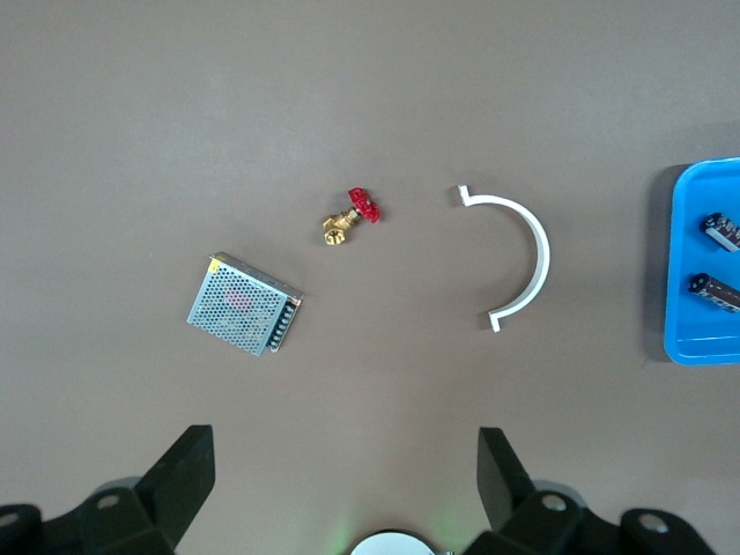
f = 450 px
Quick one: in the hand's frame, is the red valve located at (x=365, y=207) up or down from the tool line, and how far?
11.9 centimetres up
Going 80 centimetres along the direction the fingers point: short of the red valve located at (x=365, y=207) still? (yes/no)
no
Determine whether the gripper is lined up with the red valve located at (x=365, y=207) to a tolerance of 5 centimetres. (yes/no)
no
